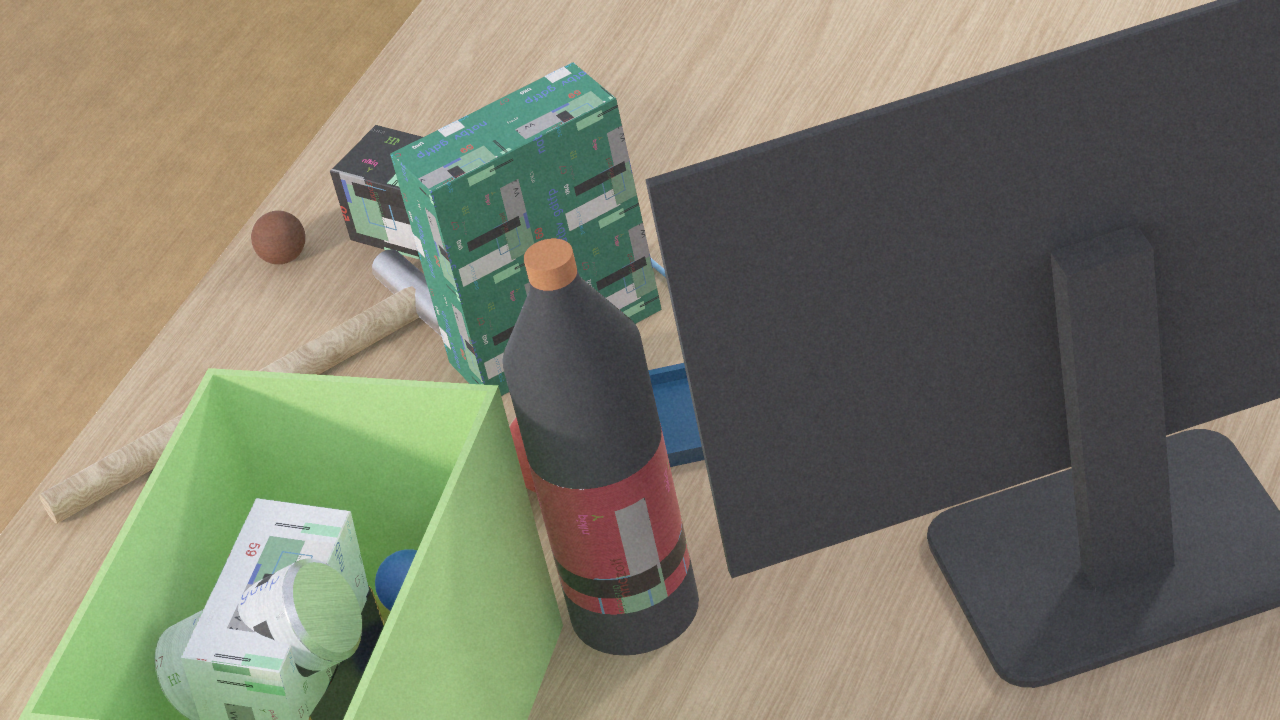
[INFO] larger camera distance the bottle located at [598, 460] or the hammer located at [299, 360]: hammer
[INFO] Distance (the box located at [250, 659], the ball located at [278, 237]) (cm): 62
[INFO] camera range to pixel [1000, 475] (cm): 184
[INFO] pixel [751, 390] depth from viewpoint (cm): 174
